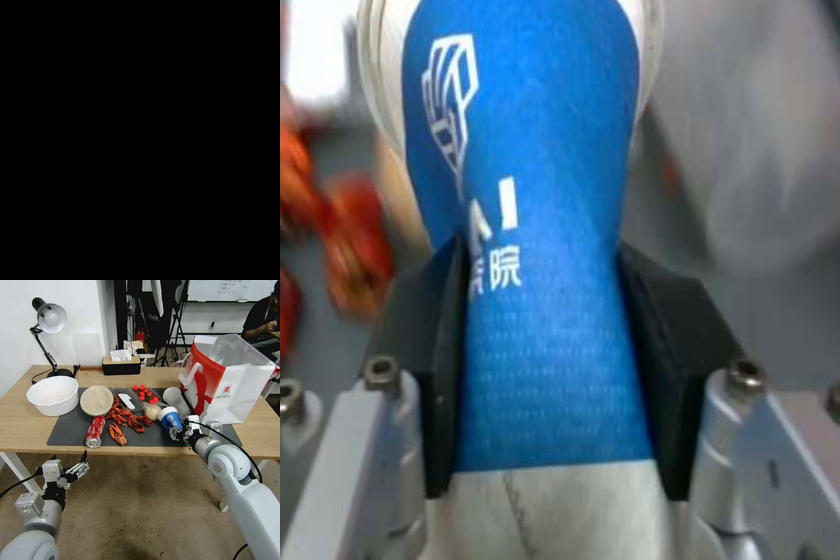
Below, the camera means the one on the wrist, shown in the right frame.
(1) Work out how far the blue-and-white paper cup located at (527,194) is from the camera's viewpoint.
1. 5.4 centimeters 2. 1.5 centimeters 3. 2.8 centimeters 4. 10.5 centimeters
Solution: 4
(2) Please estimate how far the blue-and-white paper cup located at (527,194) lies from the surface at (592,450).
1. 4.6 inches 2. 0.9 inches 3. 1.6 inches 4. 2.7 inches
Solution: 3
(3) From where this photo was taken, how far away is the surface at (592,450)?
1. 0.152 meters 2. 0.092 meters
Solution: 2
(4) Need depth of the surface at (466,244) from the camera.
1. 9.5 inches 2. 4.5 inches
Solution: 2
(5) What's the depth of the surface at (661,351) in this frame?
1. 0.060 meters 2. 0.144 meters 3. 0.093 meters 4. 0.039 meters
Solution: 3
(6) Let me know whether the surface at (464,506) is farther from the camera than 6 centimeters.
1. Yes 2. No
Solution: 1
